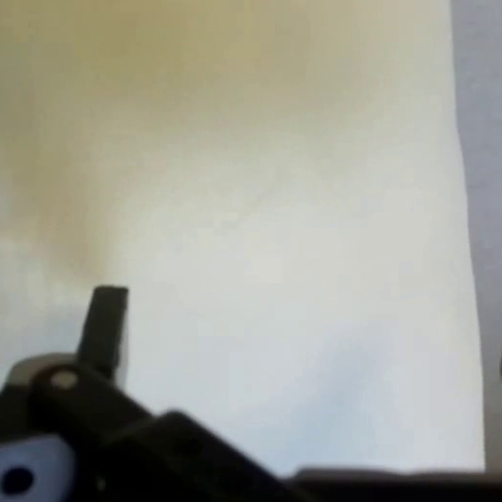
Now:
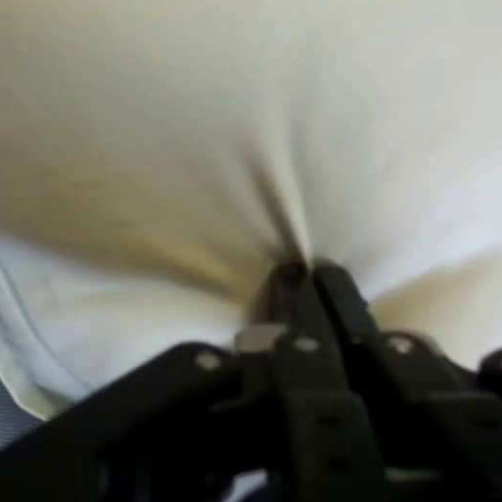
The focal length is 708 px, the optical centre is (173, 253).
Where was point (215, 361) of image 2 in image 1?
on the gripper
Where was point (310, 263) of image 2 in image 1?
moved
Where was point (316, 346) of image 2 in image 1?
on the gripper
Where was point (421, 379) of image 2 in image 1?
on the gripper
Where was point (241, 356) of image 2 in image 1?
on the gripper
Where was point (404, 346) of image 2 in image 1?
on the gripper
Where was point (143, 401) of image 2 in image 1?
on the gripper
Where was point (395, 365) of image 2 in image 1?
on the gripper
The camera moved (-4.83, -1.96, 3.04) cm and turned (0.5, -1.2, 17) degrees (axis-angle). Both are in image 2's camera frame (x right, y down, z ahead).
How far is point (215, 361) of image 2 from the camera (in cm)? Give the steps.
Same point in image 1: it moves with the camera, so can't triangulate
Estimated depth: about 12.1 cm
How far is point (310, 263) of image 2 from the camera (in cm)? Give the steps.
Same point in image 1: it moved, so can't triangulate
Estimated depth: about 17.7 cm
